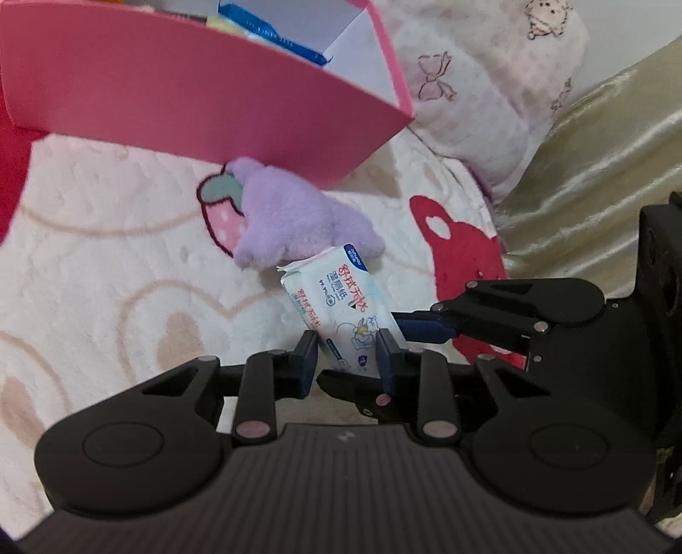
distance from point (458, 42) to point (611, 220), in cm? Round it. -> about 55 cm
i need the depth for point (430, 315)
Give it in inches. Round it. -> about 7 in
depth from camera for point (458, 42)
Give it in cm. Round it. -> about 32 cm
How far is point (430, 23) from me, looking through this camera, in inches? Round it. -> about 12 in
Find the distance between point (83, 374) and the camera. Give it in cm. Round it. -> about 11 cm
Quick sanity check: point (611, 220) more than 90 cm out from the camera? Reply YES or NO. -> NO
